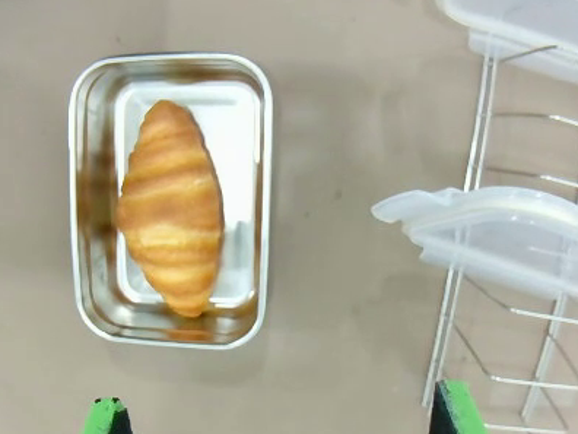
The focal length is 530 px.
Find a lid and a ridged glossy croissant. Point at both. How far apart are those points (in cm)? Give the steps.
Lid: pixel (457, 222), depth ≈ 24.0 cm
Ridged glossy croissant: pixel (170, 209), depth ≈ 32.8 cm
Offset in the image plane ≈ 15.2 cm
Depth offset = 32.8 − 24.0 = 8.8 cm
Straight-line distance = √(offset in the image plane² + depth offset²) = √(15.2² + 8.8²) = 17.6 cm
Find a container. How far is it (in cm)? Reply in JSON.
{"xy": [224, 88], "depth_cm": 35.1}
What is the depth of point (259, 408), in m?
0.413
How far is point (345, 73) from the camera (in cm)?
34.3
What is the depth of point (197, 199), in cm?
33.2
